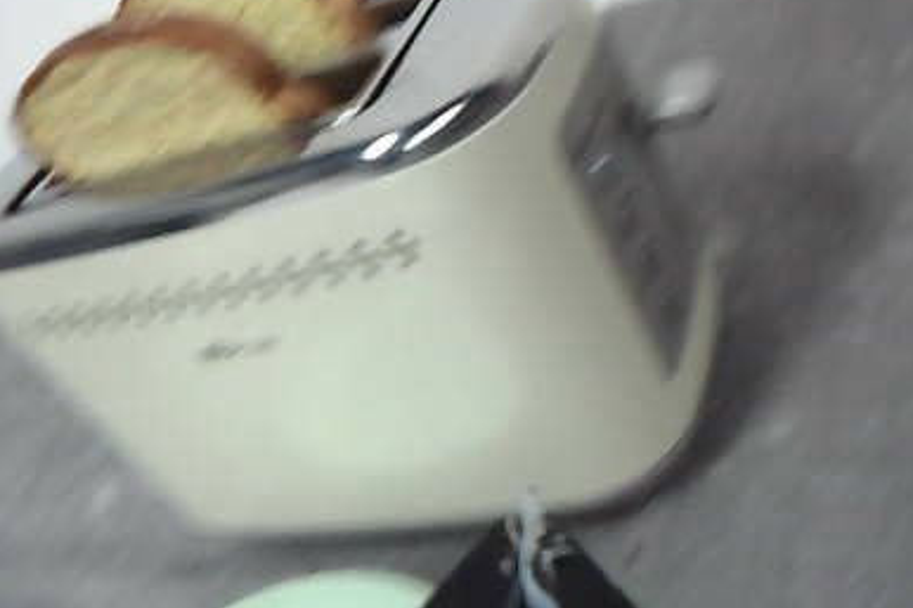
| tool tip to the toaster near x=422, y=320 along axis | 20 cm. |
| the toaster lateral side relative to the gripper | Left. |
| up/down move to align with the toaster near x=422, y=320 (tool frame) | Down 4 cm. |
